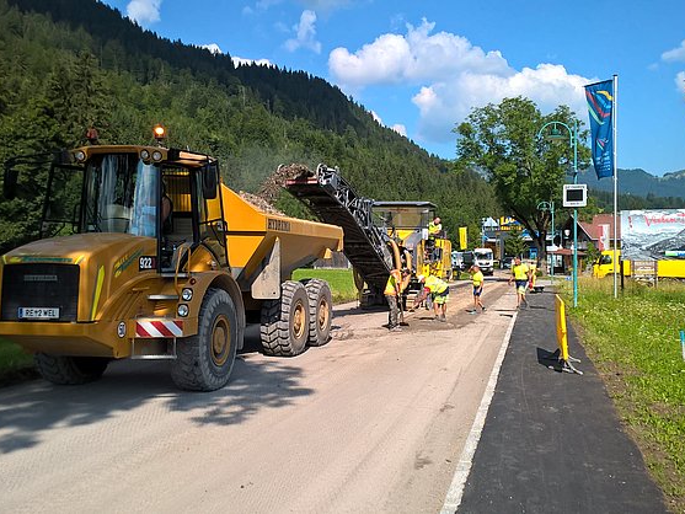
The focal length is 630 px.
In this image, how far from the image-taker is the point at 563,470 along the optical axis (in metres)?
5.33

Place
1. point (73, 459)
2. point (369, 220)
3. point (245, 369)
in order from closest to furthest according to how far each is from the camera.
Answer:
point (73, 459)
point (245, 369)
point (369, 220)

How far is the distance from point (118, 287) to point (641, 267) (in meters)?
29.3

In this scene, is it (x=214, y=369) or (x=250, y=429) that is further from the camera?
(x=214, y=369)

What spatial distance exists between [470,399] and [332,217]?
8.13 m

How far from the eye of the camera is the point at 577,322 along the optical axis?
15.9 m

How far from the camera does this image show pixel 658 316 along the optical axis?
16.9 metres

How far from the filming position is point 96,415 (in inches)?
270

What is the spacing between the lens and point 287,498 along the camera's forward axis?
4.64 metres

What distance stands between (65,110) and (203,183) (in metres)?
56.1

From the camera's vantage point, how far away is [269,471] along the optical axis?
518 centimetres

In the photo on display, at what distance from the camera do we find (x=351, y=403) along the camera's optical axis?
755 cm

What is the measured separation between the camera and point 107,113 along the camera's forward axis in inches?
2441

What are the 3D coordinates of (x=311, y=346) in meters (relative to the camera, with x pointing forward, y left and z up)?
(12.29, 0.60, -1.74)

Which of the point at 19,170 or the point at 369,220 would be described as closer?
the point at 19,170

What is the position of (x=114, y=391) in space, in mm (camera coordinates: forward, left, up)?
(7993, 2914, -1724)

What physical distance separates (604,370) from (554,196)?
41478 mm

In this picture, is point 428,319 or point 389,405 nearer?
point 389,405

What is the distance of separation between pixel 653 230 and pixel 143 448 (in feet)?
182

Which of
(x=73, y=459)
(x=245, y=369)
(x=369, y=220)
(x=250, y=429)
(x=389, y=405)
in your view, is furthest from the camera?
(x=369, y=220)

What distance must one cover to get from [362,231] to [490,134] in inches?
1562

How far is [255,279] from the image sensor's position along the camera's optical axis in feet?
33.5

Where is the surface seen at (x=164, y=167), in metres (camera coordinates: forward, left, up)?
(7.89, 2.25, 1.13)
